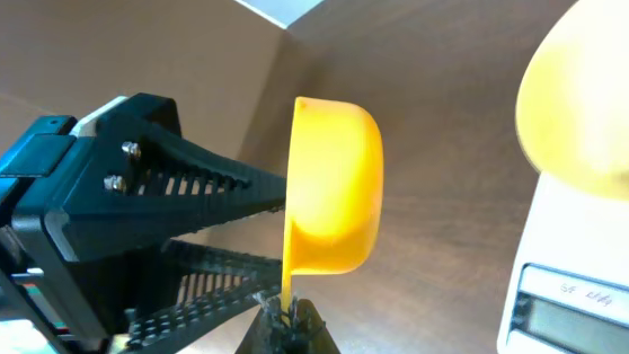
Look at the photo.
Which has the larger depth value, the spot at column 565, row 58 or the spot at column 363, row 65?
the spot at column 363, row 65

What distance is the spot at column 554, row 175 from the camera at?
17.1 centimeters

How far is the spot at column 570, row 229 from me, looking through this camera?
21.1 centimeters

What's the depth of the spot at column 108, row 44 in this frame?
75.9 centimeters

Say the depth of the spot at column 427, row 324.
29.1 centimeters

